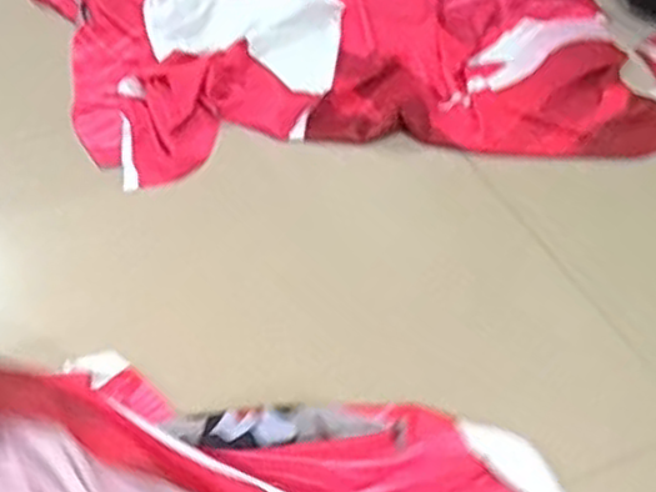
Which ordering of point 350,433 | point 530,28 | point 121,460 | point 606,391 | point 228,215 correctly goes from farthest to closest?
point 530,28 → point 228,215 → point 606,391 → point 350,433 → point 121,460

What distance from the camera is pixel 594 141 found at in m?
1.065

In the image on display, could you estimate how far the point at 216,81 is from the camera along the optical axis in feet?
3.461

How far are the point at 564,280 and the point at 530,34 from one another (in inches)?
17.37

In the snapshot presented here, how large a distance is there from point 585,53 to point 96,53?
662mm

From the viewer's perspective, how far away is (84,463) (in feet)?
1.840

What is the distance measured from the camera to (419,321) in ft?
2.902

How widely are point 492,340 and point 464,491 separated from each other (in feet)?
0.635

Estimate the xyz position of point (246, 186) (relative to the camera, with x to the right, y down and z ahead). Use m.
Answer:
(-0.091, -0.067, 0.960)

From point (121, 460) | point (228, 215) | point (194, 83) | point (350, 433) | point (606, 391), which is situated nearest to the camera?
point (121, 460)

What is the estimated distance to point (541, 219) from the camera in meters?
0.982

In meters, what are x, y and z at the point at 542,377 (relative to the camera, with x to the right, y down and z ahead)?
(0.207, 0.127, 0.848)

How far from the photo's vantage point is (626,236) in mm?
988

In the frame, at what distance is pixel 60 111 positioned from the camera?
1002 mm

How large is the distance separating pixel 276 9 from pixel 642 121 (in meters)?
0.504

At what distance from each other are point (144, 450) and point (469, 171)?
54.0 cm

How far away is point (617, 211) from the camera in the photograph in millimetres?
1008

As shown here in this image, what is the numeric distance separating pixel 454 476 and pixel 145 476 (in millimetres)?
260

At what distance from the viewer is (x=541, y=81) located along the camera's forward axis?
1.144 metres

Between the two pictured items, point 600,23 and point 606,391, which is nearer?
point 606,391

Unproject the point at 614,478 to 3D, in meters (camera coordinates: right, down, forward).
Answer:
(0.244, 0.199, 0.760)

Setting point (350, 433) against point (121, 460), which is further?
point (350, 433)

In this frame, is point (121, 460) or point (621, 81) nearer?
point (121, 460)
